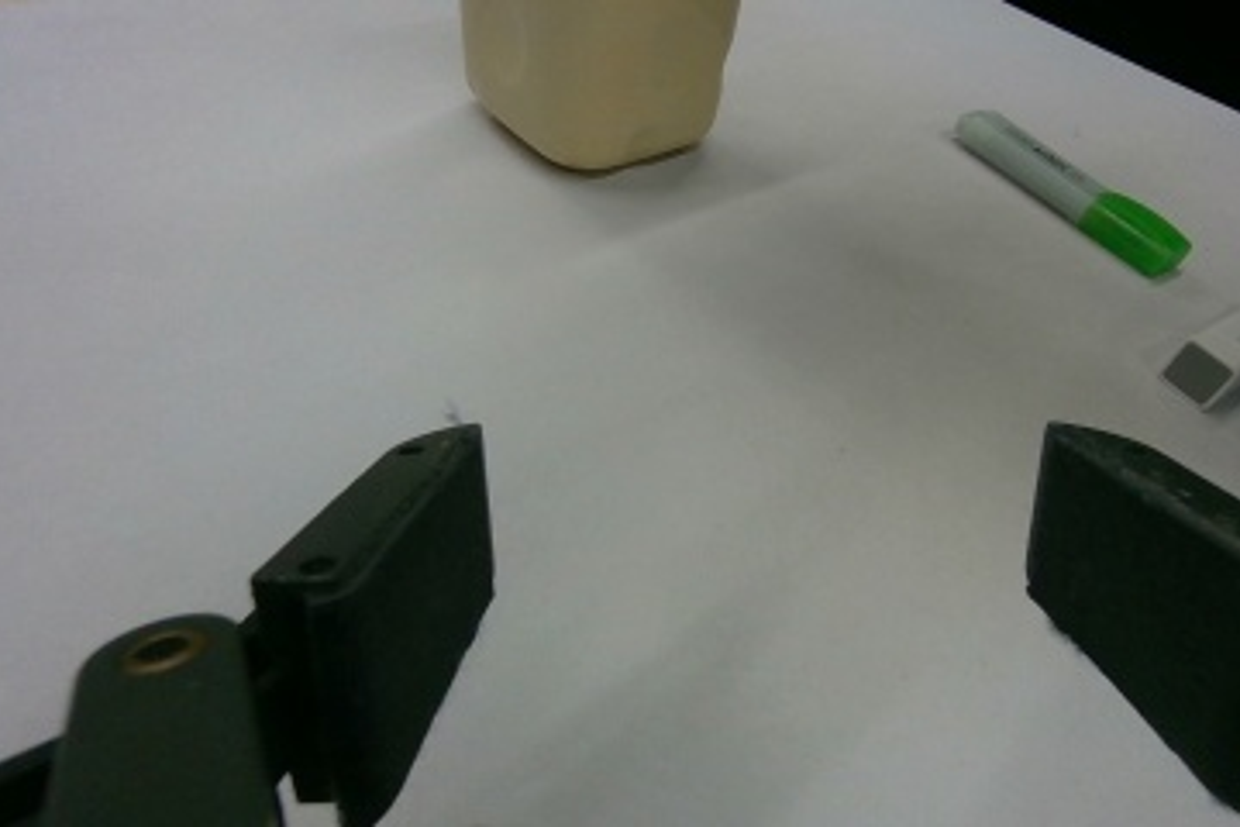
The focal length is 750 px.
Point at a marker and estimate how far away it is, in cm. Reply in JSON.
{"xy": [1107, 215], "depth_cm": 31.9}
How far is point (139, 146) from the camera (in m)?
0.254
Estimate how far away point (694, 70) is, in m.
0.279
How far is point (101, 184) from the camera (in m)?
0.236
